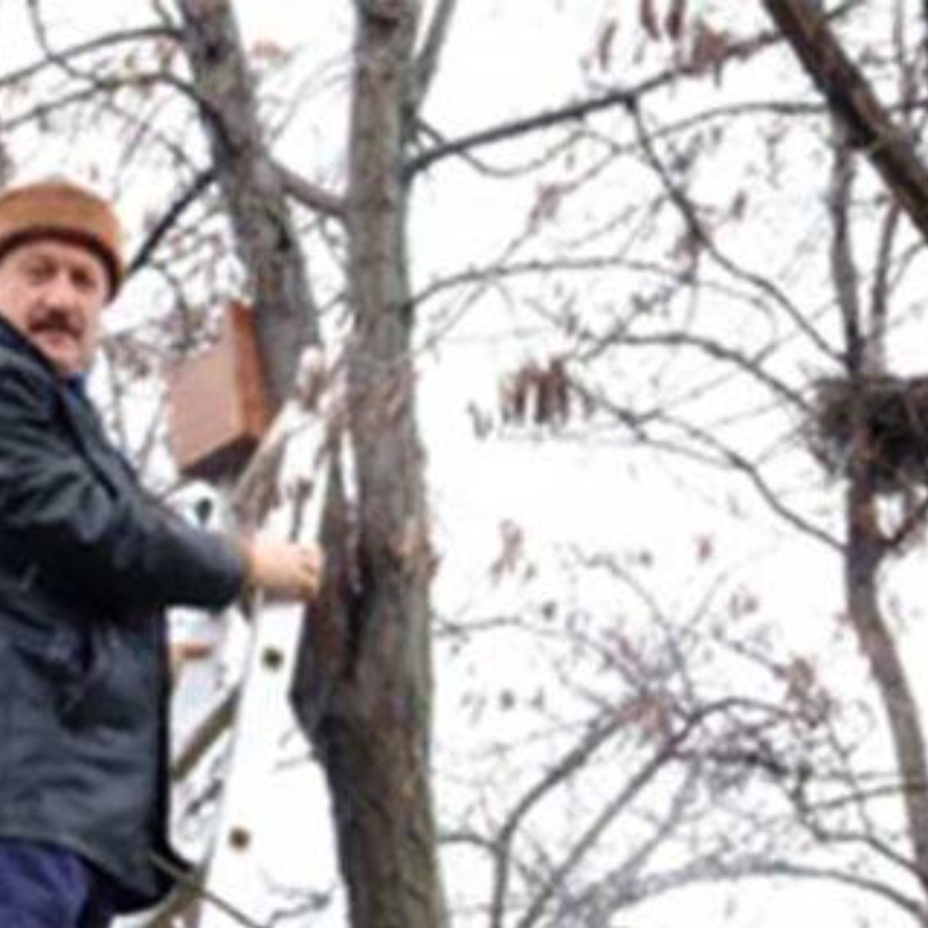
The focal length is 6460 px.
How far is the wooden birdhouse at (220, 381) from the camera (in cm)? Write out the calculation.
Edge pixels: (225, 303), (230, 481)
True span ≈ 27.0 cm
Apparent span = √((230 − 225)² + (481 − 303)²) = 178 px
Distance = focal length × true span ÷ apparent span = 6460 × 27.0 ÷ 178 = 979.9 cm
